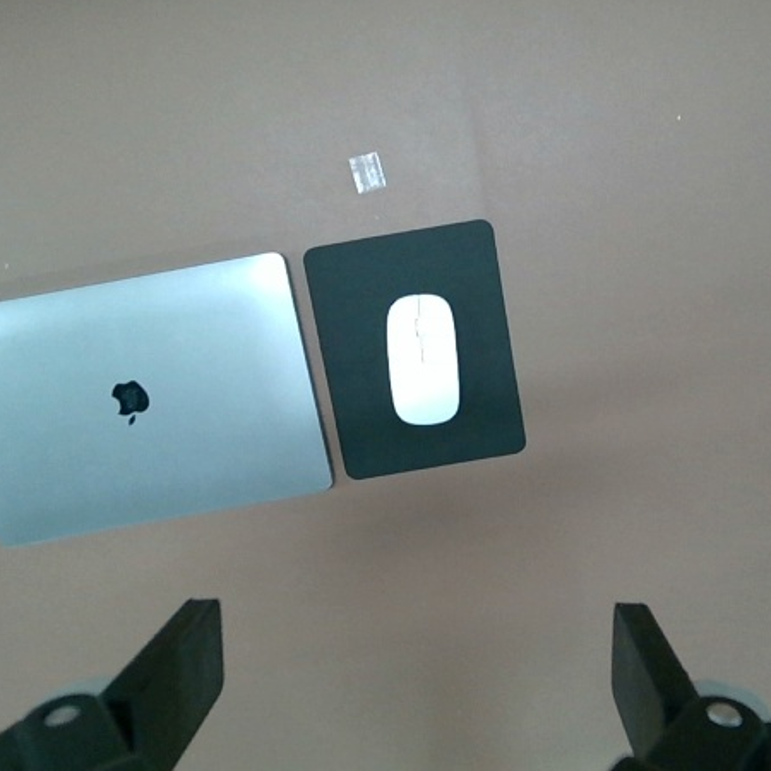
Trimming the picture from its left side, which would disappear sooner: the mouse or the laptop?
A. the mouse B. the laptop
B

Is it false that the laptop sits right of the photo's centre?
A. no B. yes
B

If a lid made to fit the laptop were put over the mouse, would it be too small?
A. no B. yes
A

